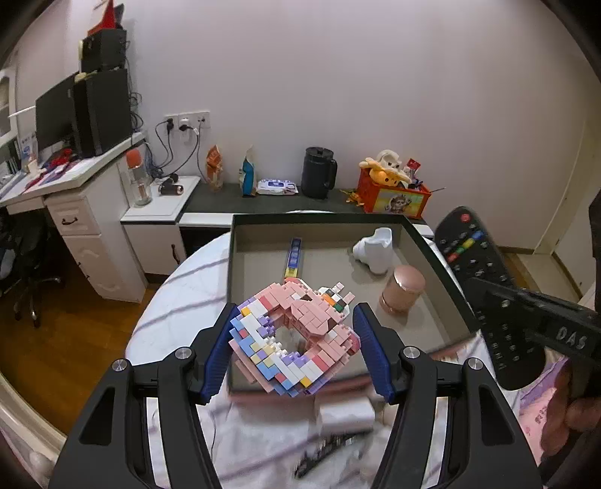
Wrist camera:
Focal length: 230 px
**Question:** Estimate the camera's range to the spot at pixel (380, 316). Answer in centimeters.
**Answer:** ~27 cm

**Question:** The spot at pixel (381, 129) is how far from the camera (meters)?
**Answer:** ~0.99 m

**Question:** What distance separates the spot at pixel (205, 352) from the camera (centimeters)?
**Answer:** ~8 cm

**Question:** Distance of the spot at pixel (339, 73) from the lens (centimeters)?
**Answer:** ~81 cm

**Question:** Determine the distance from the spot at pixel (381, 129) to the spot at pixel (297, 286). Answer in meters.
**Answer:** ~1.16 m

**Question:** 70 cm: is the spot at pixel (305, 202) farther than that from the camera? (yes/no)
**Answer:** yes

